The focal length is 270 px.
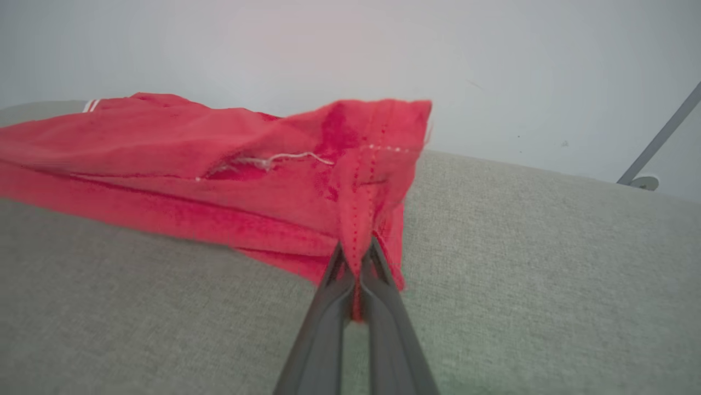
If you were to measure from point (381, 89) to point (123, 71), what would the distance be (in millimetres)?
456

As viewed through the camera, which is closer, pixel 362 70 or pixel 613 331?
pixel 613 331

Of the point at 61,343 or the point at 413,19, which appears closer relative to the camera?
the point at 61,343

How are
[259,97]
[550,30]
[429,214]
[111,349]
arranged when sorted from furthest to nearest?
[259,97] > [550,30] > [429,214] > [111,349]

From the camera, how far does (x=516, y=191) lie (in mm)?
236

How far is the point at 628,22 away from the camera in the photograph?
0.294 metres

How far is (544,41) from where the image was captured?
1.069 ft

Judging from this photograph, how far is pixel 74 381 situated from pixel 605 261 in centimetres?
32.1

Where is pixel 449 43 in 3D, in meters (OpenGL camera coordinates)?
(0.127, 0.227, -0.348)

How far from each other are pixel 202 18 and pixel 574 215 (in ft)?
1.686

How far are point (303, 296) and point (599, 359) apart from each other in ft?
0.527

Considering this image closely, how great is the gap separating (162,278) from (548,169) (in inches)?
20.57

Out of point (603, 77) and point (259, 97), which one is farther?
point (259, 97)

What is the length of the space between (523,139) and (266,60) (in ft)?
1.333

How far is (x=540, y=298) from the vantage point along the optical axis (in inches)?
6.23

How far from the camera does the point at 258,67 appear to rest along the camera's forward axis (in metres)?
0.414

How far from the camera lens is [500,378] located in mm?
129

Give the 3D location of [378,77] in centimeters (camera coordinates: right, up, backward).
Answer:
(4.0, 20.4, -39.1)

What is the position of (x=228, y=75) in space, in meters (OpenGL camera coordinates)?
(-0.198, 0.229, -0.432)

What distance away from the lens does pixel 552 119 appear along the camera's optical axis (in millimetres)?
383

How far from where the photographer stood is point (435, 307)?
0.153 metres

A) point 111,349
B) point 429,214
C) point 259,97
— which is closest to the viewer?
point 111,349

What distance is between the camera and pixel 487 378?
0.422 feet
